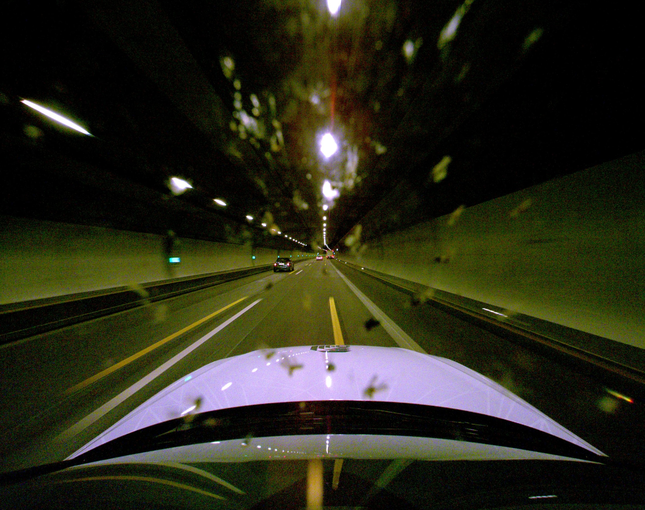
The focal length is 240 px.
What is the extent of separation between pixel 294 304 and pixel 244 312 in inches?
58.5

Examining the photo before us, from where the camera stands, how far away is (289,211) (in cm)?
2020

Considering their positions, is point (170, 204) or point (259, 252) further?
point (259, 252)

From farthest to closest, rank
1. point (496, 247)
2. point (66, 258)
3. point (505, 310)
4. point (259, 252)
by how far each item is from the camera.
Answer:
point (259, 252) → point (66, 258) → point (496, 247) → point (505, 310)

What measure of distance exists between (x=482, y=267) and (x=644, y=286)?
378 cm

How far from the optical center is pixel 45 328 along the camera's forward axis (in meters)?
5.10

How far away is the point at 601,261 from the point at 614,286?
47 centimetres

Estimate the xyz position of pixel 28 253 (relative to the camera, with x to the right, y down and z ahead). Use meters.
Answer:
(-10.97, 0.01, 8.88)

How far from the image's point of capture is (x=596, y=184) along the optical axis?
4.33 meters

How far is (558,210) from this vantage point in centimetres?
506

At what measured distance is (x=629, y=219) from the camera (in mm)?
3927

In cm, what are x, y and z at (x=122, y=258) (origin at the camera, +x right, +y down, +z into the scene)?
(-1101, 24, 1299)

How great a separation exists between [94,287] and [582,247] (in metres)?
17.0

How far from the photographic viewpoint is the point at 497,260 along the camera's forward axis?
22.6 ft

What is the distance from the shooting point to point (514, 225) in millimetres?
6264

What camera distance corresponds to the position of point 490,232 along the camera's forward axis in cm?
721

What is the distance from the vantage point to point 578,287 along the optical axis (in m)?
4.64

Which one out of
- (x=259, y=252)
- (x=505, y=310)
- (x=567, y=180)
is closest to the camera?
(x=567, y=180)

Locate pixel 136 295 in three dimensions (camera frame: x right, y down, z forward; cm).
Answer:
(-602, 130, 761)

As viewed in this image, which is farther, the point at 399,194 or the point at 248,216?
the point at 248,216

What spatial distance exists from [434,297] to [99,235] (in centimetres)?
1509

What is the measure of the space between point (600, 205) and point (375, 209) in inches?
528

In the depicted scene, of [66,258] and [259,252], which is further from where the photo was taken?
[259,252]
